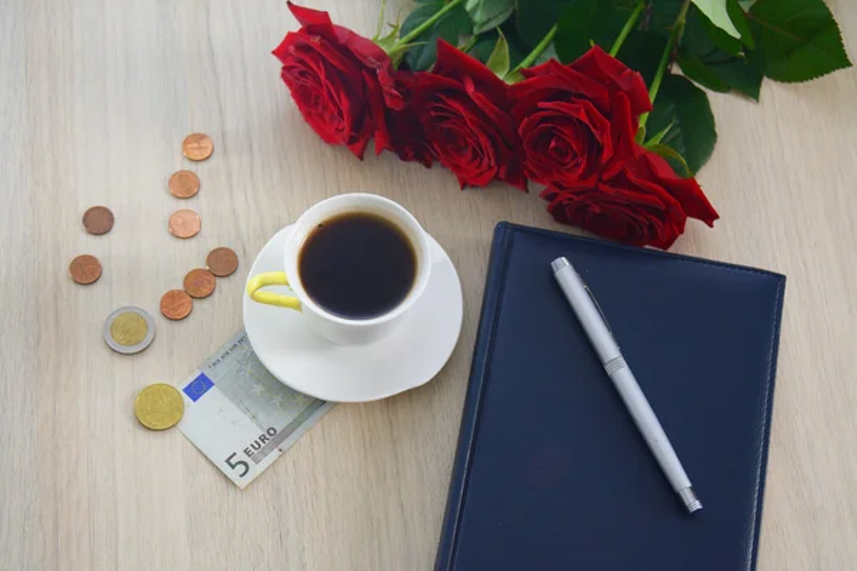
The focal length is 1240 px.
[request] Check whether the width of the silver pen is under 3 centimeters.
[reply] yes
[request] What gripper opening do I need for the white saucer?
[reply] 10.0 centimeters
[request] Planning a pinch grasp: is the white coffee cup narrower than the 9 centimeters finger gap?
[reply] yes
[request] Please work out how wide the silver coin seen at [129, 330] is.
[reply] 2.5 centimeters
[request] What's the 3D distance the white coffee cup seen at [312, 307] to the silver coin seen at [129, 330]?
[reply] 10.4 centimeters
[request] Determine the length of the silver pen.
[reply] 14.0 centimeters
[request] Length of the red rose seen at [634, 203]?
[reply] 7.9 centimeters
